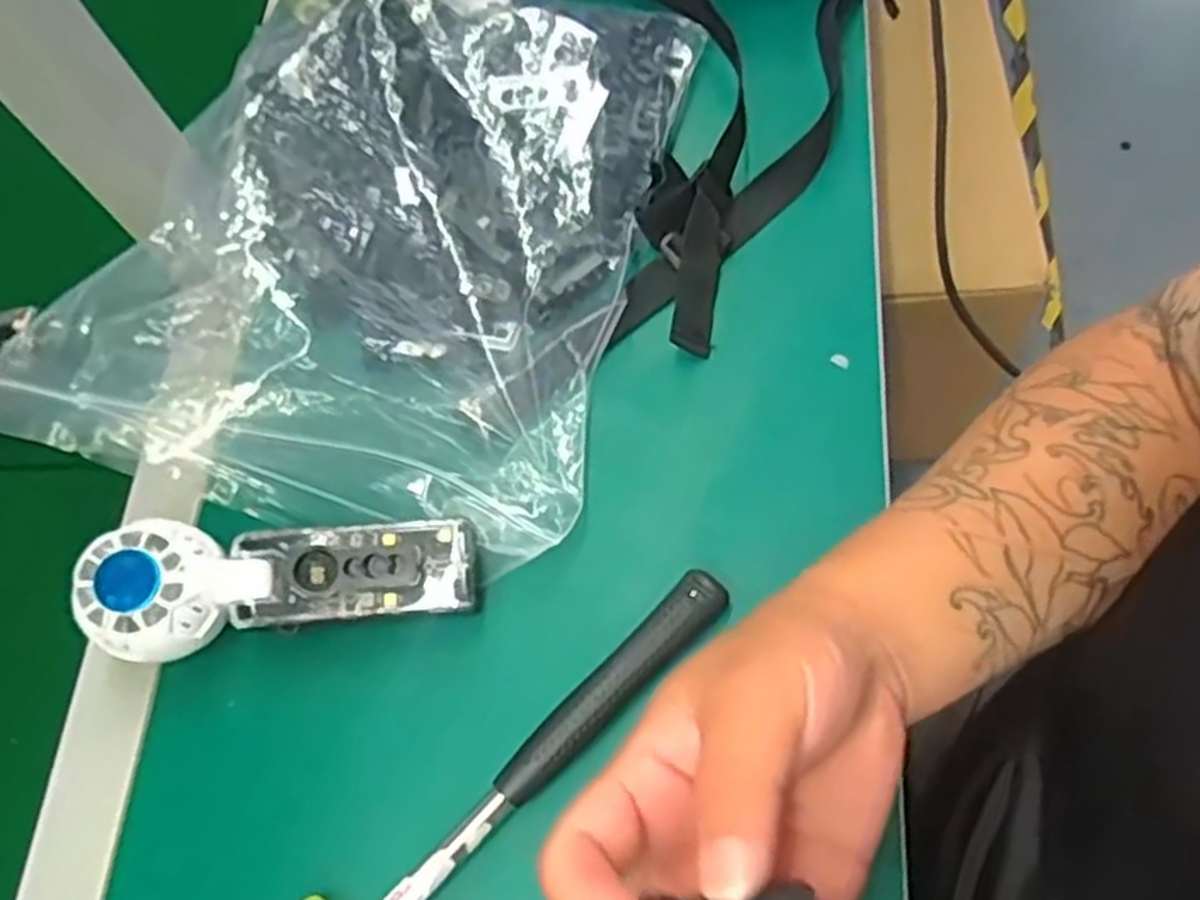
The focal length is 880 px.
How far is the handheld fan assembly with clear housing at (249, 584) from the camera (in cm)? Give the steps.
Edge pixels: (71, 592), (478, 592)
Physical size: about 18.7 cm
Size in the image = 478 - 71 = 407 px
Depth = focal length * physical size / size in the image = 880 * 18.7 / 407 = 40.4 cm
